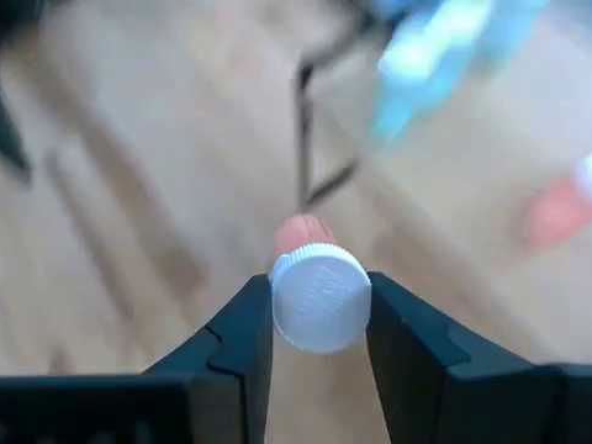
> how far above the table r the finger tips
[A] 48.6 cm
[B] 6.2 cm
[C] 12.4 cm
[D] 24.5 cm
D
